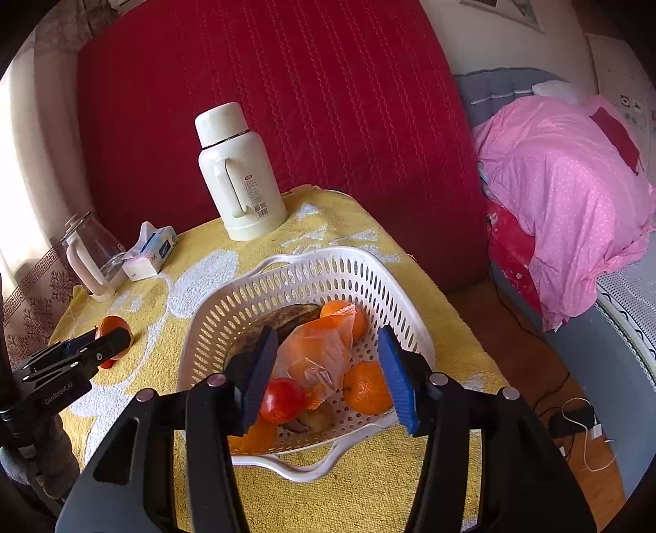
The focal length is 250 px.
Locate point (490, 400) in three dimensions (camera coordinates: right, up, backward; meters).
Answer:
(0.059, -0.047, -0.066)

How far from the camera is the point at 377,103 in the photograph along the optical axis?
2.644 ft

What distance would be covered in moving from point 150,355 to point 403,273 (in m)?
0.340

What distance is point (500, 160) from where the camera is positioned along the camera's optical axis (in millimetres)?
870

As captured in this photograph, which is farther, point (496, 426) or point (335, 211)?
point (335, 211)

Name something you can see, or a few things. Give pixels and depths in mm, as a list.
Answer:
- red tomato (282, 400): 126 mm
- white basket (287, 275): 228 mm

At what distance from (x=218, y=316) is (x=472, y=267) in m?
1.190

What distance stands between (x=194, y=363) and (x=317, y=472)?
12.6cm

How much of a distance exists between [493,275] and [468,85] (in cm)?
102.2

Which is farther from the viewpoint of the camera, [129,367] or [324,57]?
[324,57]

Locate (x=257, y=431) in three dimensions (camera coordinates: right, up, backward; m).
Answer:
(-0.040, -0.096, -0.123)

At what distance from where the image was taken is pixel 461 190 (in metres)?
0.939

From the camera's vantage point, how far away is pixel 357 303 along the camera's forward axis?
228 millimetres

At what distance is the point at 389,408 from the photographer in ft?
0.478

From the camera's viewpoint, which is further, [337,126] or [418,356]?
[337,126]

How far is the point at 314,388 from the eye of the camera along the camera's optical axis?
0.451 feet

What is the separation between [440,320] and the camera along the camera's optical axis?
22.0 cm

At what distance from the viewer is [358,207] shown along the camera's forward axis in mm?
462
